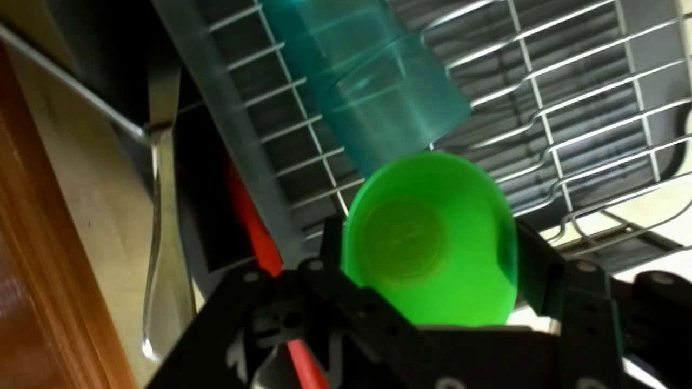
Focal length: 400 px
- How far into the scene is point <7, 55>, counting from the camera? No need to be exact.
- 24 cm
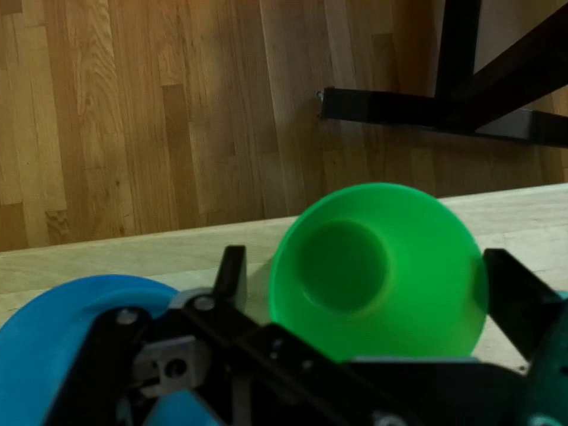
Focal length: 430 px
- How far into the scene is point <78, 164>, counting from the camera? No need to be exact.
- 112 cm
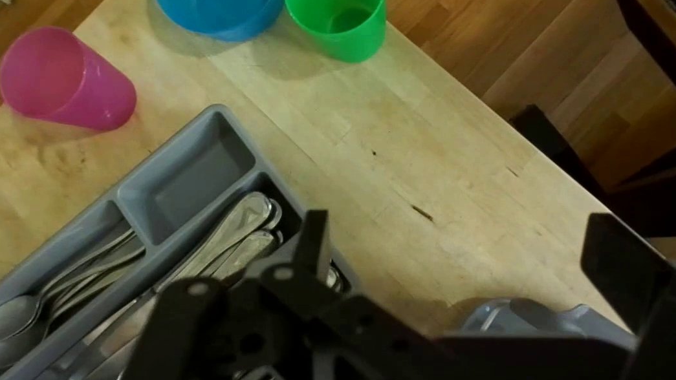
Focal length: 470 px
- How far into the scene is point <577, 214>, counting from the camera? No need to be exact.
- 37 cm
